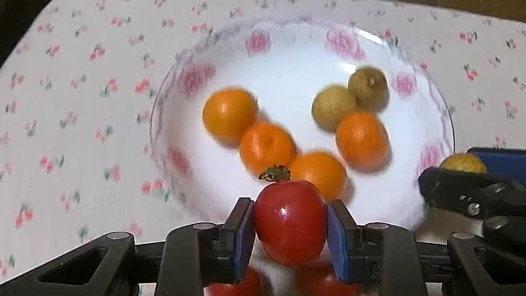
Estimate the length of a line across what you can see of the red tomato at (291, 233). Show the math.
Physical size ≈ 3.3 cm
Edge pixels: (288, 180), (294, 267)
Size in pixels = √((294 − 288)² + (267 − 180)²) = 87 px
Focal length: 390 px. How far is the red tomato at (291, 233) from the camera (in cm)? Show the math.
Depth = focal length × physical size ÷ size in pixels = 390 × 3.3 ÷ 87 = 14.8 cm
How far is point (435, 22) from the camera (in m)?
0.346
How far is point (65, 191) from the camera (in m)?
0.221
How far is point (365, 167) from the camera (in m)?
0.233
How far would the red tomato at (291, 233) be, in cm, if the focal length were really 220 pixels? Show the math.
Depth = focal length × physical size ÷ size in pixels = 220 × 3.3 ÷ 87 = 8.3 cm
